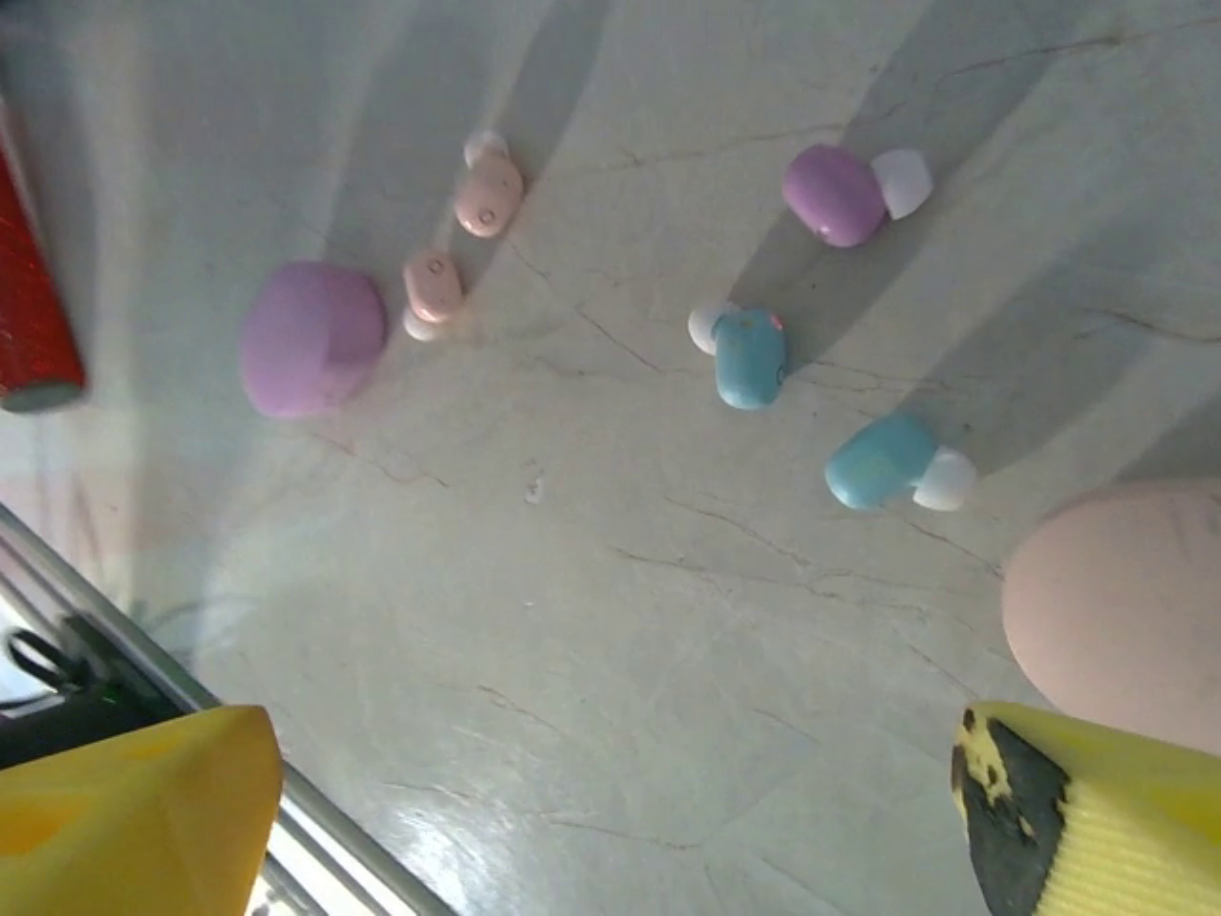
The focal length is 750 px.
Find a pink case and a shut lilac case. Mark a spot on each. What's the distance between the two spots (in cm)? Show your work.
Pink case: pixel (1126, 611), depth ~ 11.2 cm
Shut lilac case: pixel (310, 338), depth ~ 23.2 cm
Gap across the image ~ 18.0 cm
Depth gap = 23.2 - 11.2 = 12.0 cm
Distance = sqrt(gap across the image**2 + depth gap**2) = sqrt(18.0**2 + 12.0**2) = 21.6 cm
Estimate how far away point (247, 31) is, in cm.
27.5
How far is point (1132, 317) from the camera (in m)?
0.13
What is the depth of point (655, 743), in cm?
20.2
